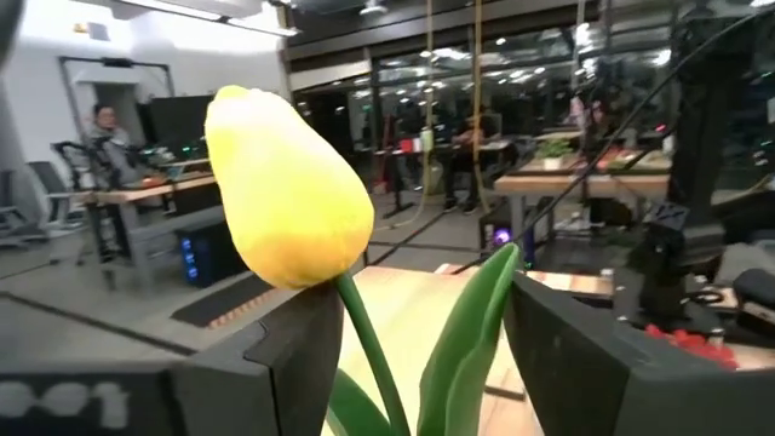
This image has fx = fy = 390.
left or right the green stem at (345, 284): left
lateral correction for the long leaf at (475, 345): right by 1.1 centimetres
